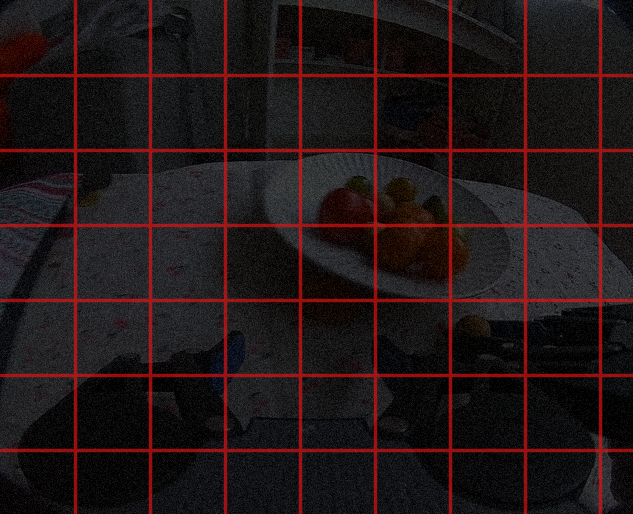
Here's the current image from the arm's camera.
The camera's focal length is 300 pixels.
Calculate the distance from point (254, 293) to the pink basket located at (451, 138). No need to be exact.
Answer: 1.13m
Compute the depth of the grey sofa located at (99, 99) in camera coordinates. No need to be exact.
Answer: 0.23m
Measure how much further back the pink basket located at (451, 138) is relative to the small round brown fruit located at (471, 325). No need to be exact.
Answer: 0.82m
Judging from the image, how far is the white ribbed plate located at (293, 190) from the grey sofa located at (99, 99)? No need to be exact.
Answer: 0.26m
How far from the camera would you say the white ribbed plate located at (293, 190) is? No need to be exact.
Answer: 0.25m
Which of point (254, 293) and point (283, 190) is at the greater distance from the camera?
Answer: point (283, 190)
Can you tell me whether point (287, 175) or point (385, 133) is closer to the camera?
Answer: point (287, 175)
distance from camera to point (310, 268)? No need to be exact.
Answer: 0.23m
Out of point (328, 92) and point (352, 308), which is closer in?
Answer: point (352, 308)
